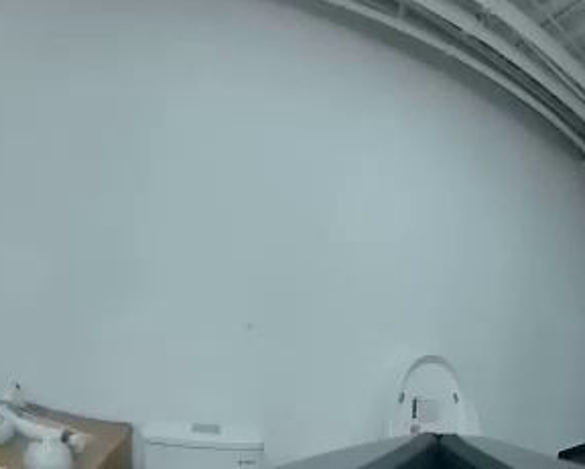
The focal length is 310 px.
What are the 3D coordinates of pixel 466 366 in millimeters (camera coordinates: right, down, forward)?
(745, 598, 1135)

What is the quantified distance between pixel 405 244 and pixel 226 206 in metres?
0.715

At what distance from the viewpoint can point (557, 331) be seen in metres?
1.238

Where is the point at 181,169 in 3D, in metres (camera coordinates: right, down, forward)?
(-0.406, -0.236, 1.203)

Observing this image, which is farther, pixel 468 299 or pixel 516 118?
pixel 516 118

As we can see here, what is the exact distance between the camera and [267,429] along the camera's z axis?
1.015m

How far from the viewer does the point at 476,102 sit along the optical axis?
4.922 feet

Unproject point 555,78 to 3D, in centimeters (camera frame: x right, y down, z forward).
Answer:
(134.4, -98.6, 124.0)

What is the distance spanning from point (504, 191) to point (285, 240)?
1.186m

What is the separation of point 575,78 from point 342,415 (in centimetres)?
206.0

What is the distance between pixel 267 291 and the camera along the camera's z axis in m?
1.135

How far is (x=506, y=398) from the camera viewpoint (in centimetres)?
111.4

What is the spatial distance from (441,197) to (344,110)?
0.592 m

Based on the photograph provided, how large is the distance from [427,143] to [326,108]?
50.1 centimetres

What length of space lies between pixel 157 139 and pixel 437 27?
4.643 ft

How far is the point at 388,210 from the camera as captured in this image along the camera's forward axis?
126.8cm

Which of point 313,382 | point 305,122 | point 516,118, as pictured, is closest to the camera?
point 313,382

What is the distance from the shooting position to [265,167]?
124.4 cm

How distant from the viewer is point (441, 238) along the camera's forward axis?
1.269m

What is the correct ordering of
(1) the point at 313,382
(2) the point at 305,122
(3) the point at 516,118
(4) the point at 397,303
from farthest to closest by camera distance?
(3) the point at 516,118
(2) the point at 305,122
(4) the point at 397,303
(1) the point at 313,382

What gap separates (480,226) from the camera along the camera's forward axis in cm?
131.7

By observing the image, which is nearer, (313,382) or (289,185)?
(313,382)
